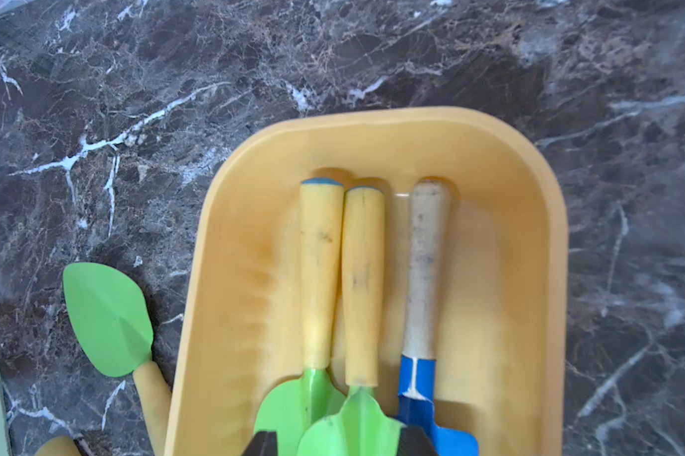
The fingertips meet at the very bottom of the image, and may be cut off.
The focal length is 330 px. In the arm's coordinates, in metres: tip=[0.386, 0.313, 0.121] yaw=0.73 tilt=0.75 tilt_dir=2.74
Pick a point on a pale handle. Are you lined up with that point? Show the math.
Pale handle: pixel (431, 194)
Spot straight below the gripper: (394, 398)
Offset right in the image ~ 0.024 m
Offset up in the image ~ 0.099 m
Image right, in the arm's axes = (cos(yaw), sin(yaw)) = (cos(0.73), sin(0.73)) = (0.745, 0.667)
Image up, in the arm's axes = (-sin(yaw), cos(yaw)) = (-0.667, 0.745)
Move = offset right * image right + offset up * image up = 0.024 * (0.745, 0.667) + 0.099 * (-0.667, 0.745) = (-0.048, 0.090) m
Target = tip + move = (0.386, 0.313) + (-0.048, 0.090) = (0.338, 0.403) m
Distance to move = sqrt((-0.048)**2 + 0.090**2) = 0.102 m
Lined up (within 0.02 m)? 0.102 >= 0.02, so no
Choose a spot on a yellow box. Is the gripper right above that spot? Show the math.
Yellow box: pixel (501, 335)
Spot straight below the gripper: (394, 398)
Offset right in the image ~ 0.054 m
Offset up in the image ~ 0.031 m
Image right, in the arm's axes = (cos(yaw), sin(yaw)) = (cos(0.73), sin(0.73)) = (0.745, 0.667)
Image up, in the arm's axes = (-sin(yaw), cos(yaw)) = (-0.667, 0.745)
Move = offset right * image right + offset up * image up = 0.054 * (0.745, 0.667) + 0.031 * (-0.667, 0.745) = (0.020, 0.059) m
Target = tip + move = (0.386, 0.313) + (0.020, 0.059) = (0.406, 0.372) m
Distance to move = sqrt(0.020**2 + 0.059**2) = 0.062 m
Lined up (within 0.02 m)? 0.062 >= 0.02, so no
